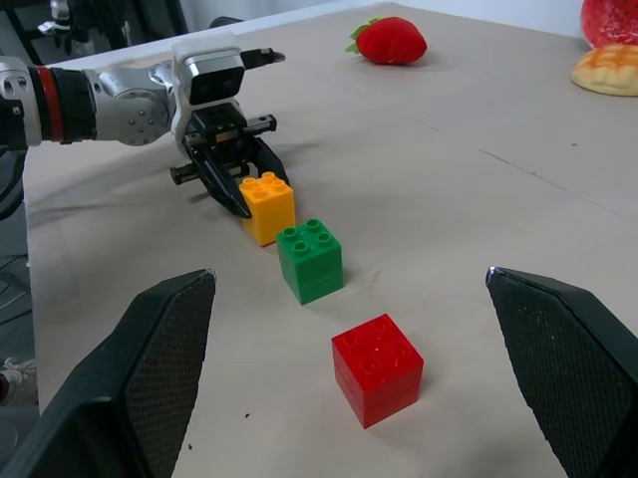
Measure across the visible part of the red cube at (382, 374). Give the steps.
Actual size ≈ 4.4 cm
Edges: (356, 327), (401, 409)
Apparent size = √((401 - 356)² + (409 - 327)²) = 94 px
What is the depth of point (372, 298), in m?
0.244
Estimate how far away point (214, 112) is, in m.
0.310
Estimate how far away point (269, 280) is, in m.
0.263
